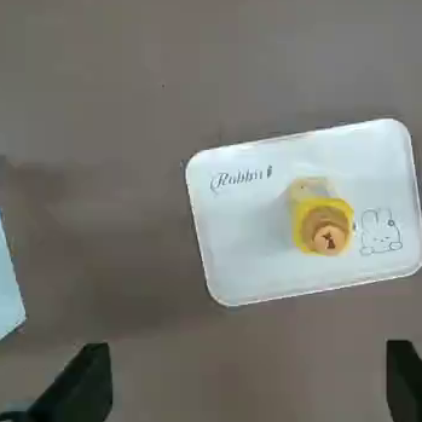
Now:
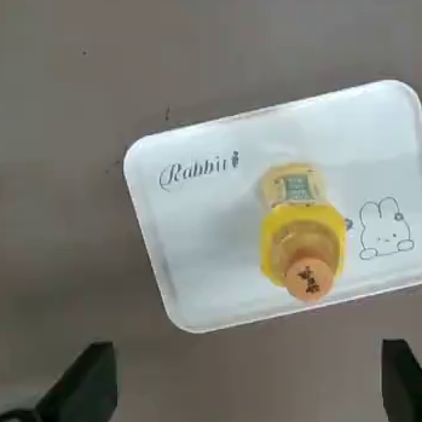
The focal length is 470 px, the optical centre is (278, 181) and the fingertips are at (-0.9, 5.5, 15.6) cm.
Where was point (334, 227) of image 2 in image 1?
[346, 213]
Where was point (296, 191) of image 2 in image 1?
[319, 192]
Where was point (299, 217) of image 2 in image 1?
[319, 205]
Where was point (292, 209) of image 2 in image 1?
[314, 200]
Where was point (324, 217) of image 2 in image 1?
[338, 205]
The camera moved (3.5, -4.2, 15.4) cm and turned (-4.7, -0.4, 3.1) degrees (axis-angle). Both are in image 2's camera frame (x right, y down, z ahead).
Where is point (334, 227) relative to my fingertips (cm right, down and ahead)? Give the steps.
Match in image 1: (346, 213)
Lens distortion: small
Corrected for the turn = (346, 213) rotated by (4.7, 0.4, -3.1) degrees = (350, 171)
Parallax in y = 171 - 227 = -56 px
Pixels from centre = 171 - 181 = -10 px
Depth = (focal length * move down - pixels from centre * move ahead) / parallax = (470 * (-4.2) - (-10) * 15.4) / (-56) = (-1974 - (-154)) / (-56) = -1820 / (-56) = 32.5 cm
Right of the camera = (x - centre x) * depth / focal length = (334 - 278) * 32.5 / 470 = 3.9 cm
Down from the camera = (y - centre y) * depth / focal length = (227 - 181) * 32.5 / 470 = 3.2 cm
Offset = (right, down, depth) - fingertips = (3.9, 3.2, 32.5) - (-0.9, 5.5, 15.6) = (4.8, -2.3, 16.9) cm
Would closing now pinch that exact spot? no
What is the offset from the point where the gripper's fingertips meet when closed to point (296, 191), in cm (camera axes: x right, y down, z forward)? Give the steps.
Match in image 1: (319, 192)
Lens distortion: small
Corrected for the turn = (319, 192) rotated by (4.7, 0.4, -3.1) degrees = (322, 151)
Parallax in y = 151 - 191 = -40 px
Pixels from centre = 151 - 181 = -30 px
Depth = (focal length * move down - pixels from centre * move ahead) / parallax = (470 * (-4.2) - (-30) * 15.4) / (-40) = (-1974 - (-462)) / (-40) = -1512 / (-40) = 37.8 cm
Right of the camera = (x - centre x) * depth / focal length = (296 - 278) * 37.8 / 470 = 1.4 cm
Down from the camera = (y - centre y) * depth / focal length = (191 - 181) * 37.8 / 470 = 0.8 cm
Offset = (right, down, depth) - fingertips = (1.4, 0.8, 37.8) - (-0.9, 5.5, 15.6) = (2.3, -4.7, 22.2) cm
Would closing now pinch that exact spot? no
